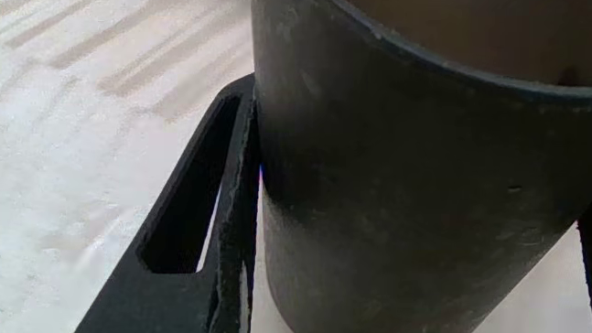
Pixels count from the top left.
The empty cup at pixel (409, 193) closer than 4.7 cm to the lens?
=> No
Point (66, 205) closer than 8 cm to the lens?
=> No
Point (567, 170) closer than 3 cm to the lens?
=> No
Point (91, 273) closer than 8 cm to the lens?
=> No
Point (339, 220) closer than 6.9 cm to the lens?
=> No
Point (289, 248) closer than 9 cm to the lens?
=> No
